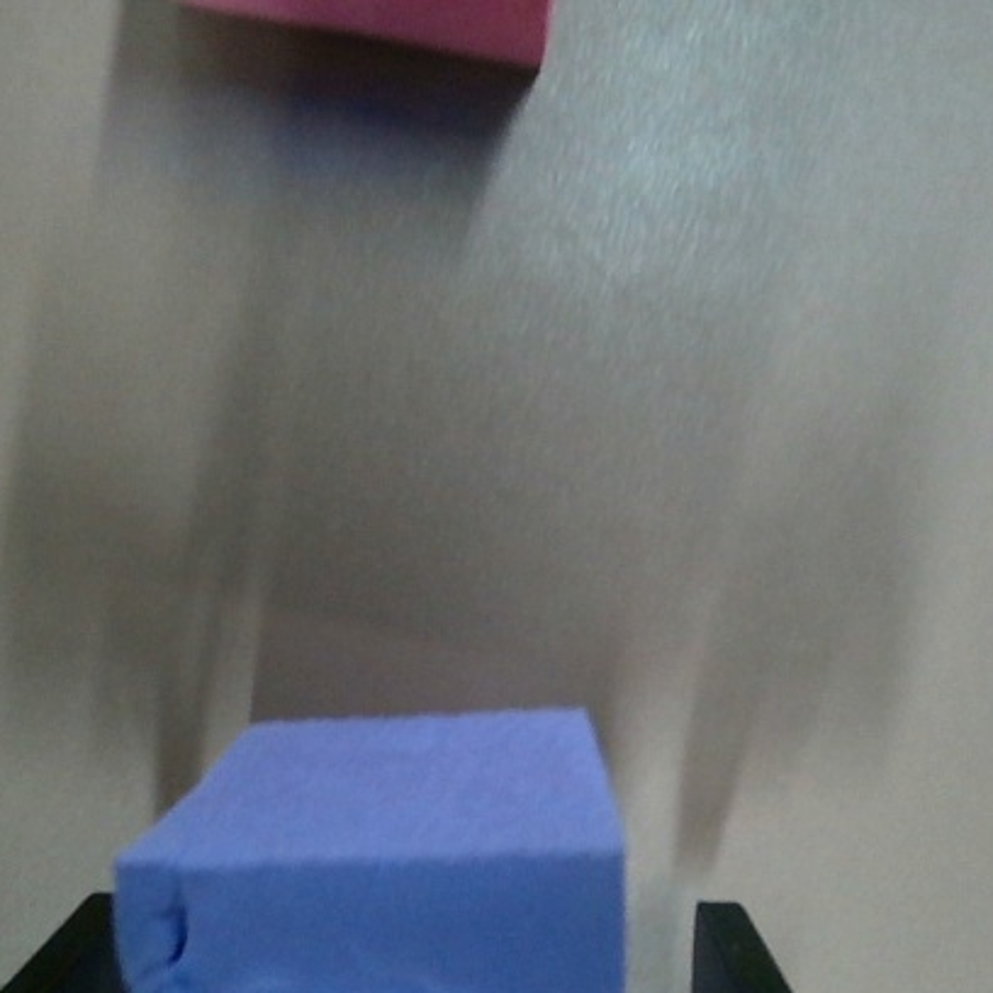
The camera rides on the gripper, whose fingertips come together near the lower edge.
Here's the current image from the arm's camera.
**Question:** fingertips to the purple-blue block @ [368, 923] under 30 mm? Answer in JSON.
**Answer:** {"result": false}

